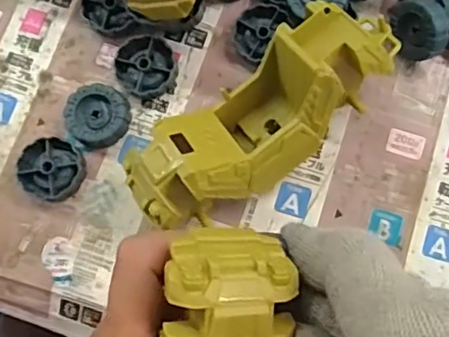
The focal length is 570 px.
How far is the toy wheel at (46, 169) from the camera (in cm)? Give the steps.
Edge pixels: (15, 169), (86, 169)
Real size ≈ 4.4 cm
Size in pixels = 86 - 15 = 71 px
Depth = focal length · real size / size in pixels = 570 · 4.4 / 71 = 35.3 cm
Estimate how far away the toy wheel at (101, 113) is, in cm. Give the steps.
Edge pixels: (97, 82), (97, 150)
Real size ≈ 4.2 cm
Size in pixels = 150 - 82 = 68 px
Depth = focal length · real size / size in pixels = 570 · 4.2 / 68 = 35.2 cm
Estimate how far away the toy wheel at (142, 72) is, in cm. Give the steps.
Edge pixels: (145, 35), (145, 101)
Real size ≈ 4.3 cm
Size in pixels = 101 - 35 = 66 px
Depth = focal length · real size / size in pixels = 570 · 4.3 / 66 = 37.1 cm
